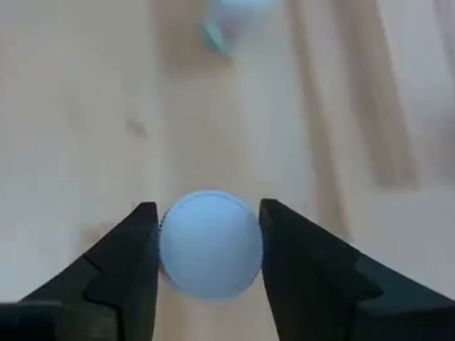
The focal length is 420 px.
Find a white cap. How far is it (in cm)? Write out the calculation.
Position in the image: (208, 250)
Edges: (211, 190), (211, 300)
Span in pixels = 300 − 190 = 110 px
Real span ≈ 2.6 cm
Distance from the camera = focal length × real span / span in pixels = 420 × 2.6 / 110 = 9.9 cm
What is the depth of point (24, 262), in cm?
20.6
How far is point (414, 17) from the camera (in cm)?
23.9
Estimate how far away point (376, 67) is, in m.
0.23
